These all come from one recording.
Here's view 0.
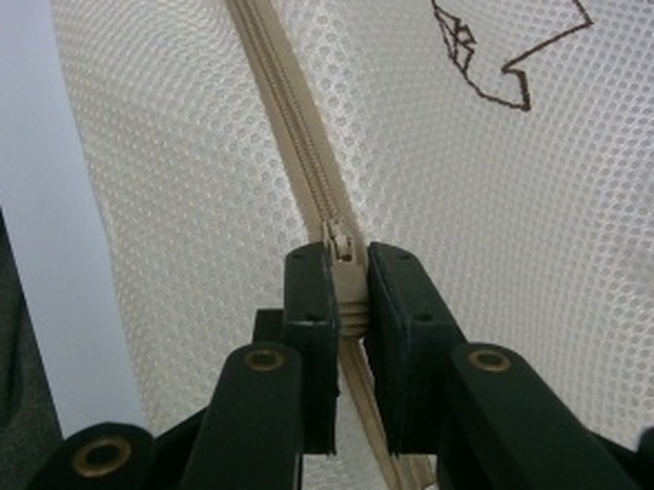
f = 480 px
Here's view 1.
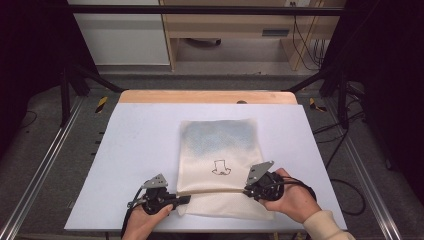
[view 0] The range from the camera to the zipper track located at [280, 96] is 135 millimetres.
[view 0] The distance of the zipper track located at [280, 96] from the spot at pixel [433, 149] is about 54 millimetres.
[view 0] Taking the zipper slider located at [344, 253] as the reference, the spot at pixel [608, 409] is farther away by 53 millimetres.
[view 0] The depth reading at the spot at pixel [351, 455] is 106 millimetres.
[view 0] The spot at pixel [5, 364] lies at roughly 203 millimetres from the camera.
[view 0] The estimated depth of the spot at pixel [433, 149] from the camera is 158 millimetres.
